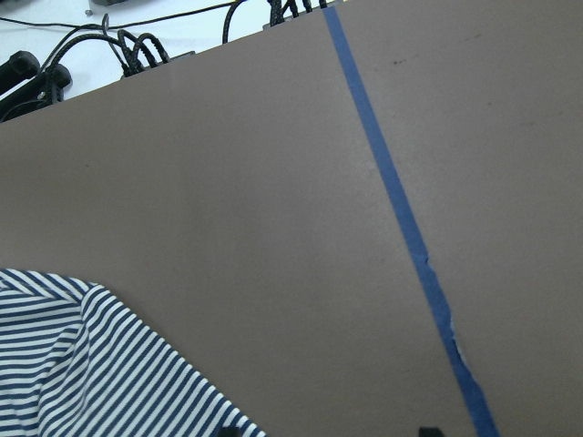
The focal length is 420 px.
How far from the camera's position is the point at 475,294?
230 millimetres

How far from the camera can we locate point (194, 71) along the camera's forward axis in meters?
0.347

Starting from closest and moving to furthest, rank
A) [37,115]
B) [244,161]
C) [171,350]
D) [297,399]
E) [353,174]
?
[297,399]
[171,350]
[353,174]
[244,161]
[37,115]

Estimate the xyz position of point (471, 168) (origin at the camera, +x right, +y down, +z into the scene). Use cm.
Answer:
(11.0, -3.0, 26.0)

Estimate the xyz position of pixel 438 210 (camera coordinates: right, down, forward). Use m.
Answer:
(0.088, -0.004, 0.254)

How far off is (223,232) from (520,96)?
0.213m

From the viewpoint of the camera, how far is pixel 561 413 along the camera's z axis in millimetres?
199

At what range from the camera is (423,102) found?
287 mm

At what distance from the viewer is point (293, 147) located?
29.5cm

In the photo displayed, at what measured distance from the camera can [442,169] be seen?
26.4 cm

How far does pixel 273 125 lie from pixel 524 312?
19.9cm

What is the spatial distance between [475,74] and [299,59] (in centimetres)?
12.8

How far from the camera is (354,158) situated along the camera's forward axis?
281mm

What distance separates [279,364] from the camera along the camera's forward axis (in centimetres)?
23.8

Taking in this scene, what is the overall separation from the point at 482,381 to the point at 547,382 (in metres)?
0.030

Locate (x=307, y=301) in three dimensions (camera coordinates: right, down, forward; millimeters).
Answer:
(9, 50, 249)

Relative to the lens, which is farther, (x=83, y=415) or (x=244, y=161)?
(x=244, y=161)

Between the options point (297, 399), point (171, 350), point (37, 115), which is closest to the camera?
point (297, 399)

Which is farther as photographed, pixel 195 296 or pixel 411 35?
pixel 411 35

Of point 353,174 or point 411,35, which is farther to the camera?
point 411,35

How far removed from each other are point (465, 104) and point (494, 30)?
67mm

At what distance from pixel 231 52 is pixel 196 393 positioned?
0.259 metres

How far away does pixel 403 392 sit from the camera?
0.715 feet
